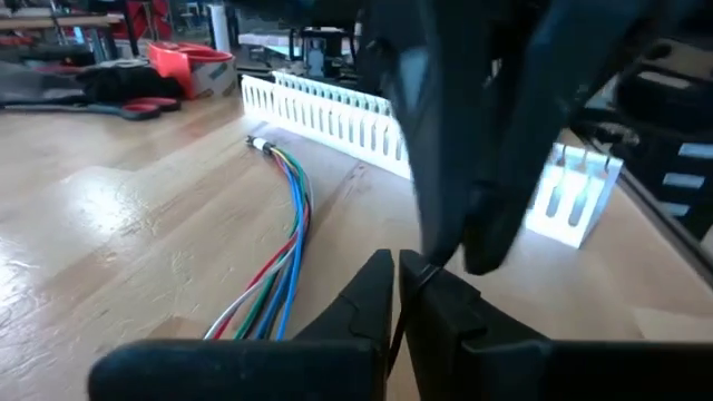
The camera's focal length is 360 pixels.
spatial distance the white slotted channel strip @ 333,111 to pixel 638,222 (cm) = 26.6
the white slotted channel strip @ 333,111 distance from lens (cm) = 34.8
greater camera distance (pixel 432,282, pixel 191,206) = pixel 191,206
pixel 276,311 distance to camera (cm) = 17.5
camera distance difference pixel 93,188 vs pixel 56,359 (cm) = 12.7
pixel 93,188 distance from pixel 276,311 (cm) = 20.3
